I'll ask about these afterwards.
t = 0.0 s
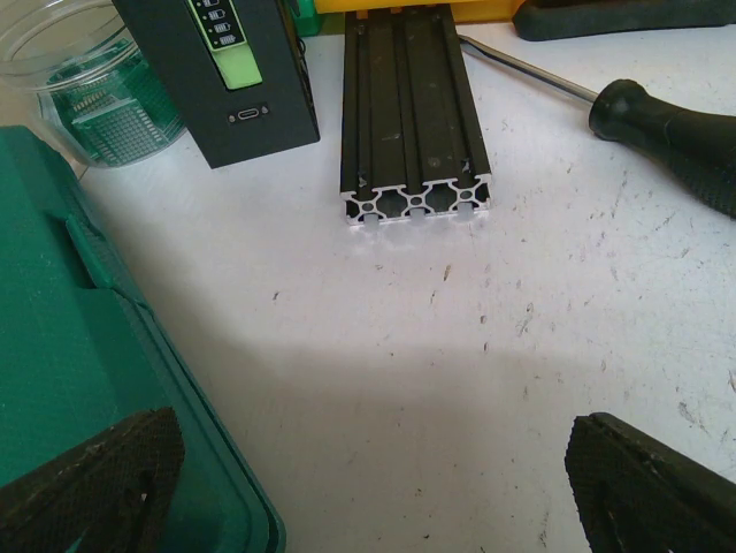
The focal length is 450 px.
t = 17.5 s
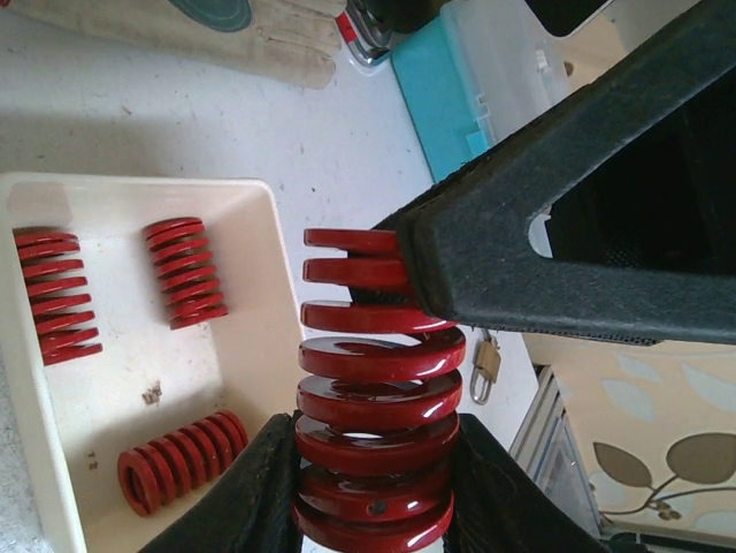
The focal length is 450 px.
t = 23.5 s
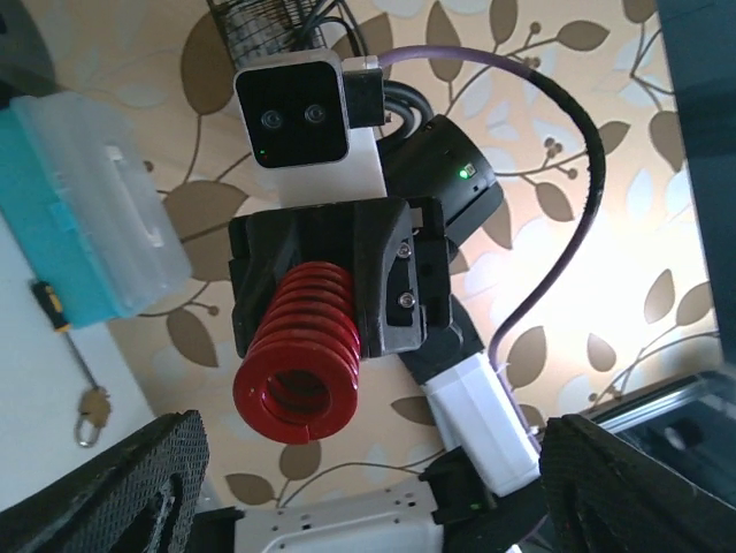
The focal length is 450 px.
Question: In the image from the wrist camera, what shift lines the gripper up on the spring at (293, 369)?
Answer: 1.9 centimetres to the left; 1.0 centimetres up.

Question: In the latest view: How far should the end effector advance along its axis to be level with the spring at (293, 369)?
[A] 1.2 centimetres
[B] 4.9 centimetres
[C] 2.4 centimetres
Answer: A

